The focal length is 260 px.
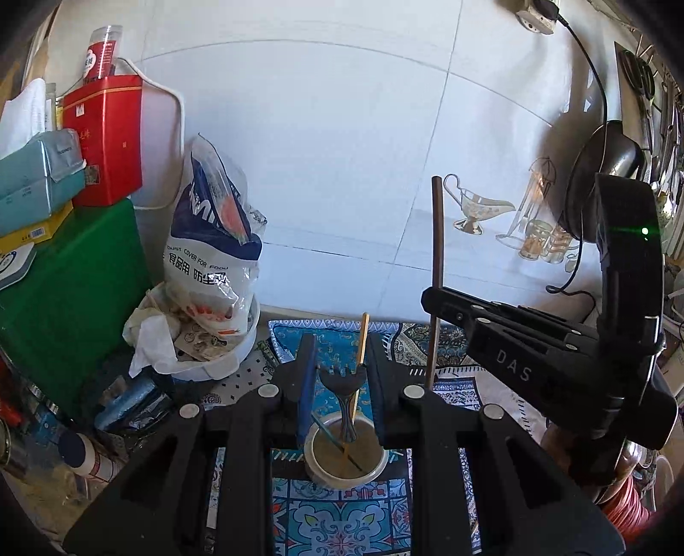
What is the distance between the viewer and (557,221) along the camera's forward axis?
34.1cm

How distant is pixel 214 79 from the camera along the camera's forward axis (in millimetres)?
241

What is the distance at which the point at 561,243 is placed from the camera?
0.365m

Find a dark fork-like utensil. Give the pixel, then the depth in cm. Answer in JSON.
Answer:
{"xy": [342, 385], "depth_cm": 12.0}

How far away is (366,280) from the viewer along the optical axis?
0.425m

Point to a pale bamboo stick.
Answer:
[361,359]

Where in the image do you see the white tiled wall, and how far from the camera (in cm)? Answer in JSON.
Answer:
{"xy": [342, 150], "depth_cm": 30.7}

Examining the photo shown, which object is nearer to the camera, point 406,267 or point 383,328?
point 406,267

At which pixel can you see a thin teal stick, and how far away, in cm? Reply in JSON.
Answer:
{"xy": [327, 430], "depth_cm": 25.3}

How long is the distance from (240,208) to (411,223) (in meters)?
0.237

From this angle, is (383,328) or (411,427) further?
(383,328)

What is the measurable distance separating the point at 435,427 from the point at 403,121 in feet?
1.065

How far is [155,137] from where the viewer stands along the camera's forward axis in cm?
27.8

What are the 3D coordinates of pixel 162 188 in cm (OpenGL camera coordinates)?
(-28.3, 13.7, -32.6)

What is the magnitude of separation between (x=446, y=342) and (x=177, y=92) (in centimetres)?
63.7

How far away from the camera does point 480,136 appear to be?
28.1cm

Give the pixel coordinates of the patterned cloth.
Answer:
[342,522]

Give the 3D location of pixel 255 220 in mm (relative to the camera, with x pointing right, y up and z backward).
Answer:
(-100, 62, -284)

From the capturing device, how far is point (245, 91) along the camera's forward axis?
0.841ft

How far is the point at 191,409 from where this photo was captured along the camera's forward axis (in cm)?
6.5

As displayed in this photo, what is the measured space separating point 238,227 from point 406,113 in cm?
23.9

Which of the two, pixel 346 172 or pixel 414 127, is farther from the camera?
pixel 346 172
